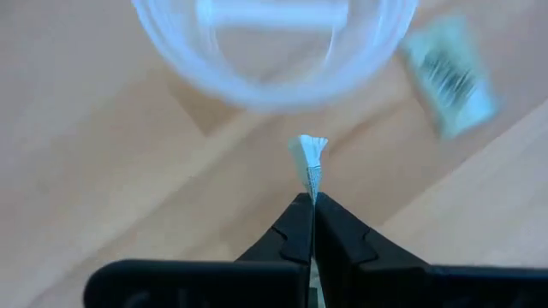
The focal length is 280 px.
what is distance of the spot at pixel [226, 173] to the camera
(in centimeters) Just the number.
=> 15.6
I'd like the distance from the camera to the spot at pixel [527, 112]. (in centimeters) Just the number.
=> 16.7
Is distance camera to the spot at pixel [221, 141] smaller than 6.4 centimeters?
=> nope
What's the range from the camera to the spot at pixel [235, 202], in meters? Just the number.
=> 0.155
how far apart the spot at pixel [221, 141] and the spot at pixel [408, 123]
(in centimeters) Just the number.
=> 10.9
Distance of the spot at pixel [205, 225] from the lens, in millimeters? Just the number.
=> 154
